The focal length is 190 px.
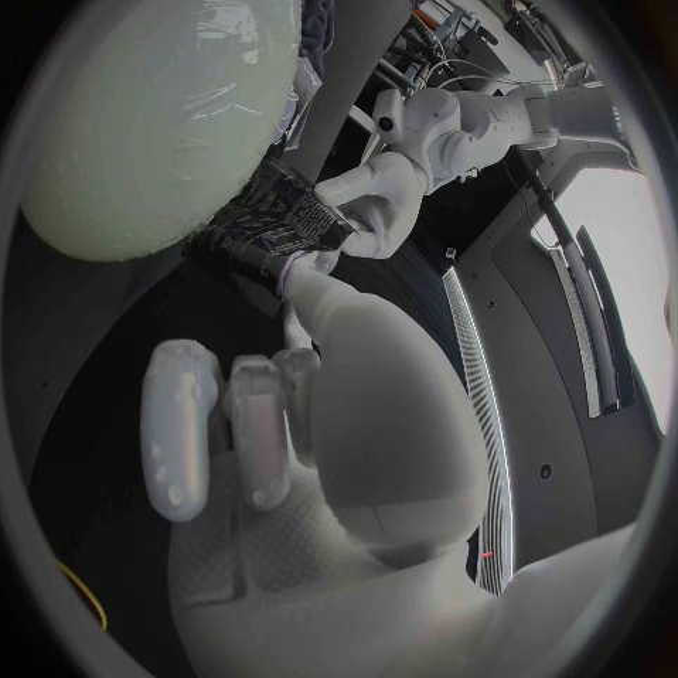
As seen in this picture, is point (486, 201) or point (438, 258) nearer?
point (486, 201)

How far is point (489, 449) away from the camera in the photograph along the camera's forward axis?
3.408 ft

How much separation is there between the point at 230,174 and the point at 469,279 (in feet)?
8.925

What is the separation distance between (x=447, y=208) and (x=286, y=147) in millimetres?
2667

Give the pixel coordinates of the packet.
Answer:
(275, 215)

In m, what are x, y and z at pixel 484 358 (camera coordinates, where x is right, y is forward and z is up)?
(1.351, 1.466, -0.149)

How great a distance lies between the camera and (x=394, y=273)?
153.2 cm

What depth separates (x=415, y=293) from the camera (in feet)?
5.349

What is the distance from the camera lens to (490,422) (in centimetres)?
115.8

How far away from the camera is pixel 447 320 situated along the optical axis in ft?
6.256

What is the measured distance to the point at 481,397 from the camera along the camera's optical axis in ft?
4.315

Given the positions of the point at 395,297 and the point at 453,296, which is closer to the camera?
the point at 395,297

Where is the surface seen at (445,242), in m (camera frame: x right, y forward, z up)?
(1.563, 2.411, 1.122)

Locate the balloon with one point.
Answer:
(152,122)

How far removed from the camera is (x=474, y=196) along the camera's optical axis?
1883 mm

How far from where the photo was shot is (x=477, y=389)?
1383mm

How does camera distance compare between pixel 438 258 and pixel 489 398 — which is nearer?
pixel 489 398

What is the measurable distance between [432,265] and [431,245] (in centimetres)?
26.0

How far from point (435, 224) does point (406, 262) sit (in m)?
0.994
